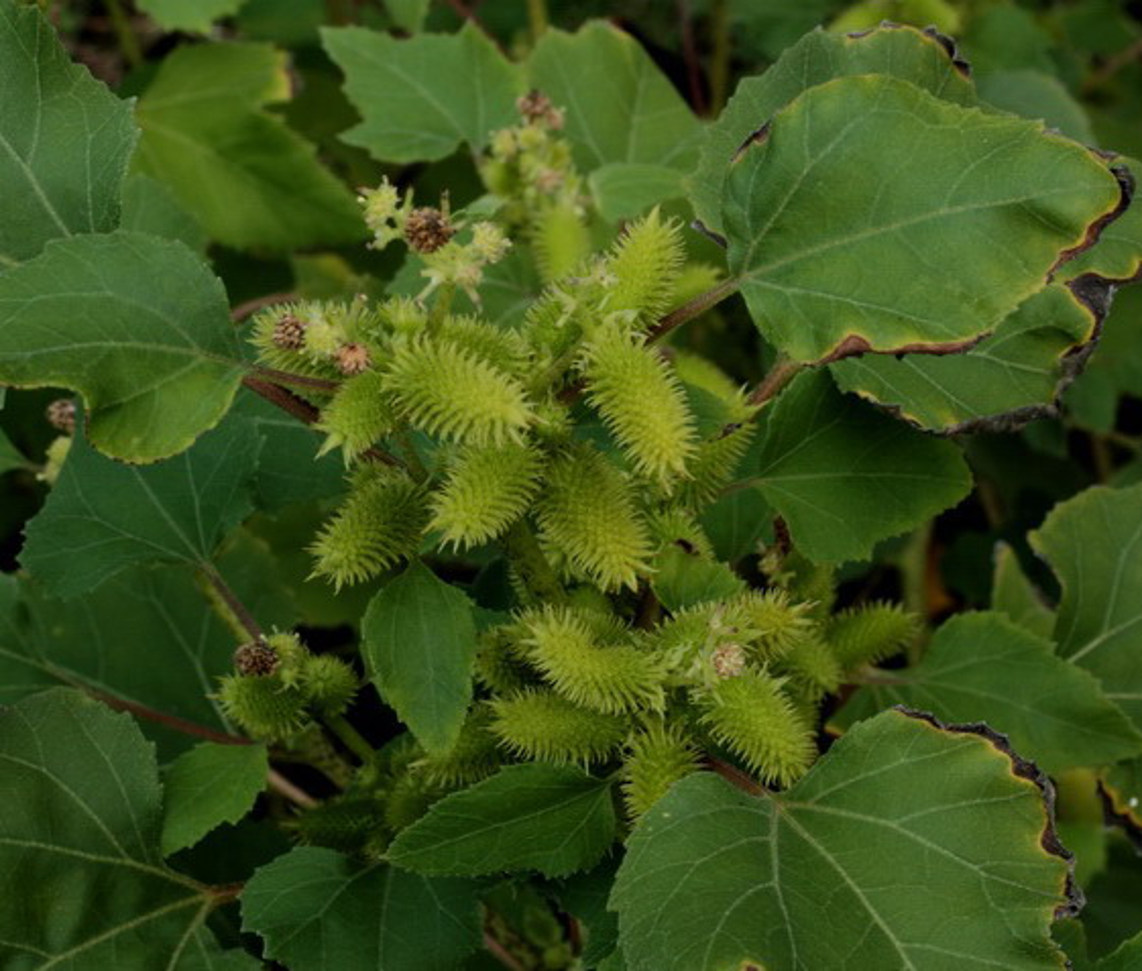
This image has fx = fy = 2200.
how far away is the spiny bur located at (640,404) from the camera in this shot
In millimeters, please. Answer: Its depth is about 317 mm.
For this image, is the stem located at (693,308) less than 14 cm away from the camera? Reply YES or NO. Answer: NO
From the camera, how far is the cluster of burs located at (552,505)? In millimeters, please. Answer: Its depth is about 334 mm.
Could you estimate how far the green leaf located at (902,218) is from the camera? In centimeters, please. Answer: The depth is 33.2 cm.
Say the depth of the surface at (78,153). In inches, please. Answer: 14.1 in or so.
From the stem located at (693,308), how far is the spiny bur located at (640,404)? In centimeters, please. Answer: About 2.8 cm, straight-line.
